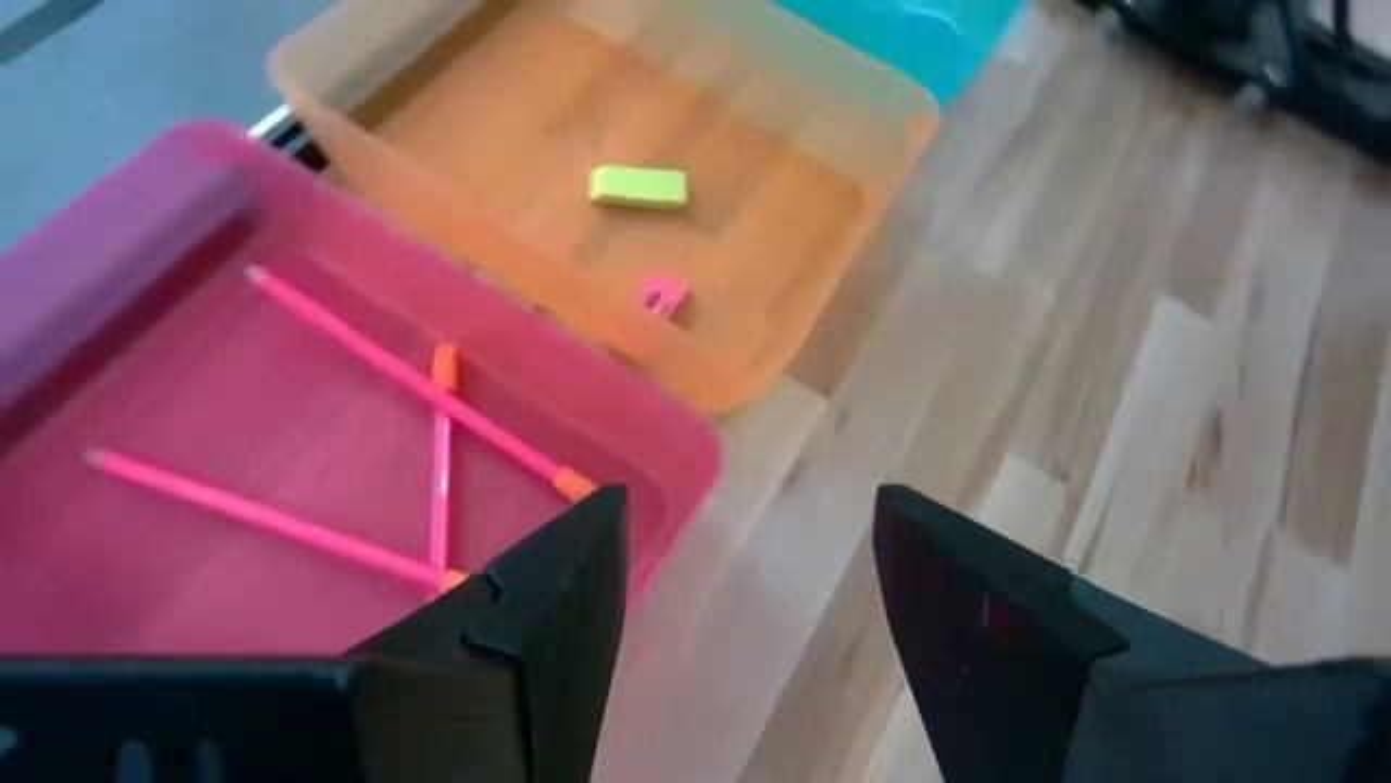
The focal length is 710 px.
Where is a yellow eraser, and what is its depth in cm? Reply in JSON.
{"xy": [637, 185], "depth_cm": 36.2}
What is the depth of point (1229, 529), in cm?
34.5
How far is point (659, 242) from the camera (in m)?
0.358
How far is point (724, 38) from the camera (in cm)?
39.0
